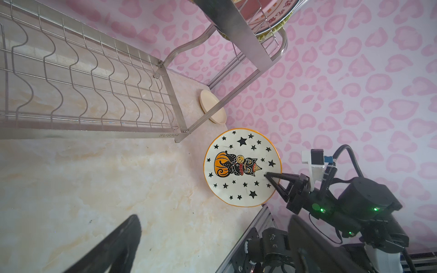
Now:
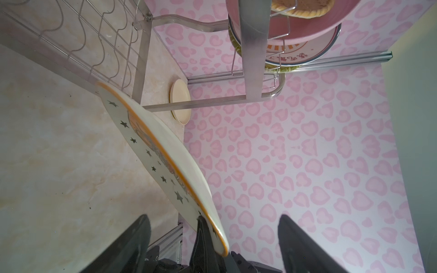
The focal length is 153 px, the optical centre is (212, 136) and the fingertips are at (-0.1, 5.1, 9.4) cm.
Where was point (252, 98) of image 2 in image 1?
[265, 67]
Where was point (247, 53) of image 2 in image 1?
[237, 41]
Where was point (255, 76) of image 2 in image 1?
[255, 51]
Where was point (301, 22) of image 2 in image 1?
out of view
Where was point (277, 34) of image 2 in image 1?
[252, 13]
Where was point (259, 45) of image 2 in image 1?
[243, 32]
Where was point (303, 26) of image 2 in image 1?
out of view
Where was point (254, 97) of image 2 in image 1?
[266, 65]
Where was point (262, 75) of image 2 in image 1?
[261, 46]
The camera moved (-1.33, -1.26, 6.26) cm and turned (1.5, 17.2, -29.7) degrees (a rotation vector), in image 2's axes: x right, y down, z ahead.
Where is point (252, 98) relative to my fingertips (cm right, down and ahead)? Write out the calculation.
Match in image 1: (265, 67)
Lens distortion: small, but non-square pixels can throw off triangulation
Estimated depth ≈ 31.6 cm
Right of the camera ≈ 8.2 cm
Down from the camera ≈ -7.4 cm
From the fingertips = (right, down, depth) - fingertips = (8.2, -7.4, 31.6) - (-0.1, 5.1, 9.4) = (8.3, -12.5, 22.2) cm
Between the fingers? no
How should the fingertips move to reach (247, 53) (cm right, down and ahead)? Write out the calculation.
Match in image 1: (237, 41)
Lens distortion: small, but non-square pixels can throw off triangulation
Estimated depth ≈ 19.9 cm
Right of the camera ≈ 4.6 cm
Down from the camera ≈ -10.1 cm
From the fingertips = (right, down, depth) - fingertips = (4.6, -10.1, 19.9) - (-0.1, 5.1, 9.4) = (4.7, -15.2, 10.5) cm
Between the fingers? no
